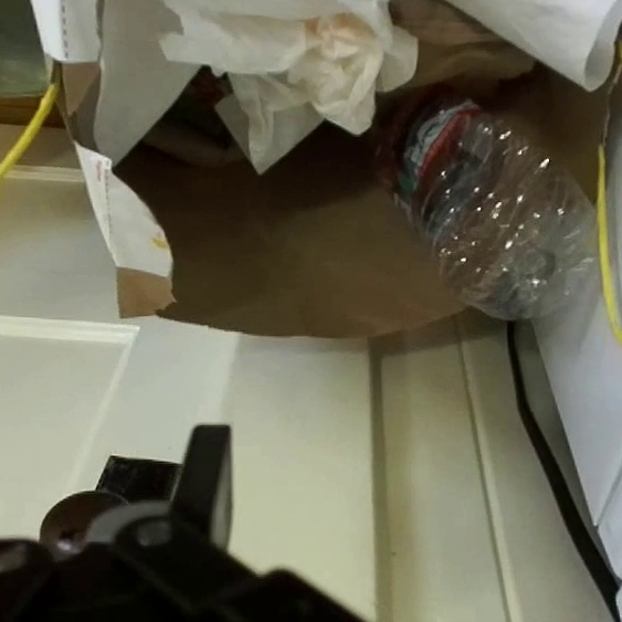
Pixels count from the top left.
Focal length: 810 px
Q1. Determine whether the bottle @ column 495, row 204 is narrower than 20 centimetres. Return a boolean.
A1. True

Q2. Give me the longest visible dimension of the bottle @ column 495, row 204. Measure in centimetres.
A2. ~13.3 centimetres

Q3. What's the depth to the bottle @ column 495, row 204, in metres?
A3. ~0.426 metres

